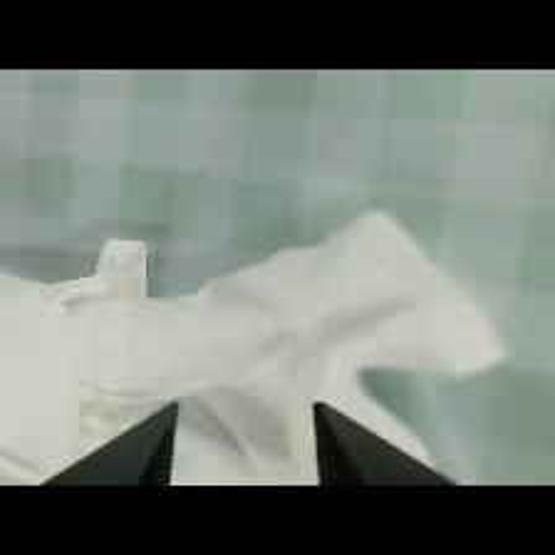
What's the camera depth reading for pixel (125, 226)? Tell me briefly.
Estimated at 14.8 inches.
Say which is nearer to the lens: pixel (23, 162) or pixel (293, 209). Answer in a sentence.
Pixel (293, 209) sits closer.
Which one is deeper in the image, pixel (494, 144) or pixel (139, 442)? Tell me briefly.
Looks like pixel (494, 144).
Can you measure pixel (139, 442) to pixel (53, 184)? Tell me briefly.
11.1 inches or so.
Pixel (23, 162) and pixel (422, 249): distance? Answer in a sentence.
I'd say 10.8 inches.
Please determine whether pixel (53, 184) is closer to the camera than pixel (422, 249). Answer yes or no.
no
